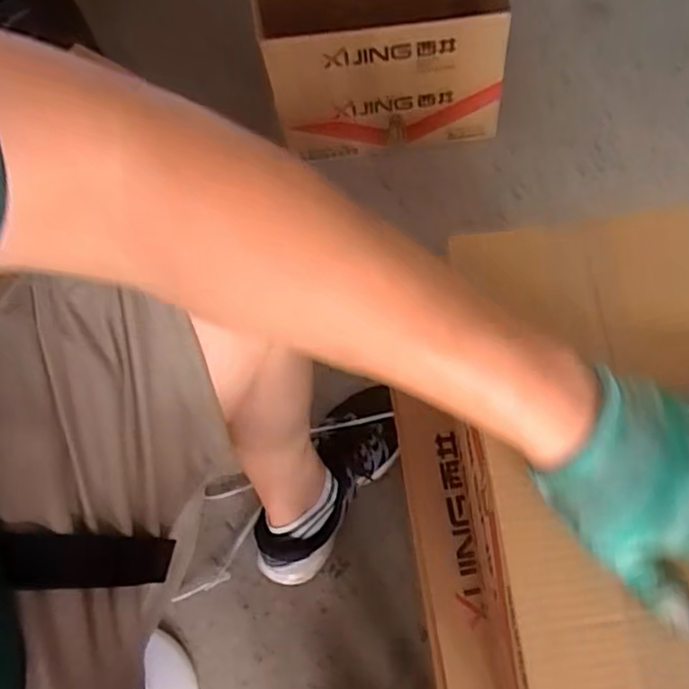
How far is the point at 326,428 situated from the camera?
32.67 inches

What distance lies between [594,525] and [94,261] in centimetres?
27.0

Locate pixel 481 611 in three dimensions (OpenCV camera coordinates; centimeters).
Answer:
(11.9, 23.4, 51.7)

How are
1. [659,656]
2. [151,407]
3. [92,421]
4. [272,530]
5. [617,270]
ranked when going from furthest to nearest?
[272,530] > [151,407] > [92,421] > [617,270] > [659,656]

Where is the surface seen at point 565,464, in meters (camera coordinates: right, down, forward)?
(0.111, 0.060, 0.299)

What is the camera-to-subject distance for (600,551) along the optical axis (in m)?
0.30

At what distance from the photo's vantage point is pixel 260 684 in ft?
2.50

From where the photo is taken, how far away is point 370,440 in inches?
31.23

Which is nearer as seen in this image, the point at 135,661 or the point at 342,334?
the point at 342,334

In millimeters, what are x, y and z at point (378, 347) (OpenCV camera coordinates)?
(19, 4, 323)

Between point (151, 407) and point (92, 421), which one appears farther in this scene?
point (151, 407)

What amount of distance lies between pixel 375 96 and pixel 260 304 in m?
0.74

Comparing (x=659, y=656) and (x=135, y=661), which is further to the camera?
(x=135, y=661)

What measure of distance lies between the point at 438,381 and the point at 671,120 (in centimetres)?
93.1

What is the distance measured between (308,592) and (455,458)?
0.34m

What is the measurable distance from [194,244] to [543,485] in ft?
0.67

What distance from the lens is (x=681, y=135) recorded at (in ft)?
3.31

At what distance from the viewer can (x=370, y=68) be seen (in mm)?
950

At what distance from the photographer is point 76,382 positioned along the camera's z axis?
17.12 inches

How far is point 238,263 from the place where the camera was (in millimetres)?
321

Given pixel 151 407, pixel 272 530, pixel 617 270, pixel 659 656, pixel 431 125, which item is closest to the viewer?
pixel 659 656

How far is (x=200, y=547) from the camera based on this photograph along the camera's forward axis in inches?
33.32

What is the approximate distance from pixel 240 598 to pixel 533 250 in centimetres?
60.9
